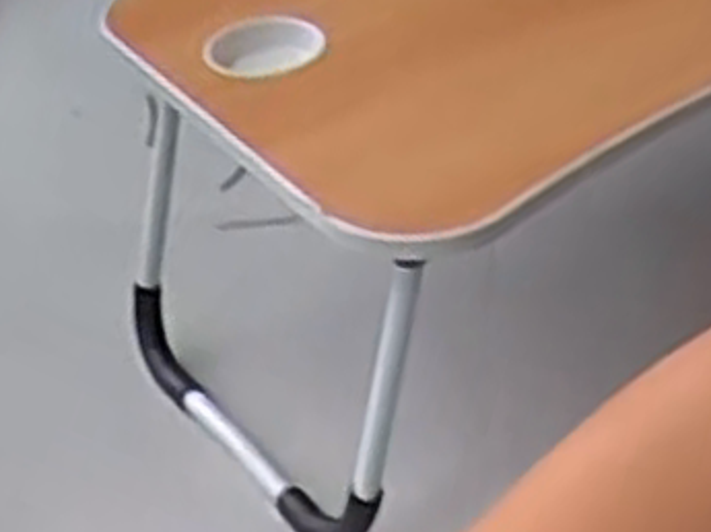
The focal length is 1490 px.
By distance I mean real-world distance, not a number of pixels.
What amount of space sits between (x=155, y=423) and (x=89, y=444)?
0.184 ft

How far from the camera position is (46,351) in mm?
1183

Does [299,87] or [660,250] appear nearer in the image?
[299,87]

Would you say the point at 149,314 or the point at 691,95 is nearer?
the point at 691,95

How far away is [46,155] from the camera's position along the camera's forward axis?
140.5 centimetres

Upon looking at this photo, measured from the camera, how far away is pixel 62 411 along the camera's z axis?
113.4cm

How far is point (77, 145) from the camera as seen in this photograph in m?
1.425

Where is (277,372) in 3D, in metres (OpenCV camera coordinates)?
(-0.060, 0.082, 1.152)

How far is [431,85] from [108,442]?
34.6cm

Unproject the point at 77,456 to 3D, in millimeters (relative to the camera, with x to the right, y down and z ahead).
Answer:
(-193, 133, 1046)

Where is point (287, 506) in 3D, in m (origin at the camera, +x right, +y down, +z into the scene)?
(-0.046, 0.163, 1.013)

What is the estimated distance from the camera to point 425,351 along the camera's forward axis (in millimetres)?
1088

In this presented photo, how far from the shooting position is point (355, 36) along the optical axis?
983mm

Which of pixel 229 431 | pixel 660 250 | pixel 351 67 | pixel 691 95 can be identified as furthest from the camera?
pixel 660 250

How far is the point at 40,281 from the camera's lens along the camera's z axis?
123.3cm

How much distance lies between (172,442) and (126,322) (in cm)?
13.4

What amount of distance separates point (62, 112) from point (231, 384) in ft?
1.380

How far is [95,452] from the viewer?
1.052 meters

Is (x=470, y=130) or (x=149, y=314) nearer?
(x=470, y=130)

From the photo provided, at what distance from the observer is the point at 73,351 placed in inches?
46.00

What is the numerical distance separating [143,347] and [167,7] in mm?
282

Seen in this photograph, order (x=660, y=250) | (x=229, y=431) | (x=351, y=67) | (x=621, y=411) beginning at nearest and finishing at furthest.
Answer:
1. (x=621, y=411)
2. (x=351, y=67)
3. (x=229, y=431)
4. (x=660, y=250)

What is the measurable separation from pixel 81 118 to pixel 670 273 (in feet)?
1.940
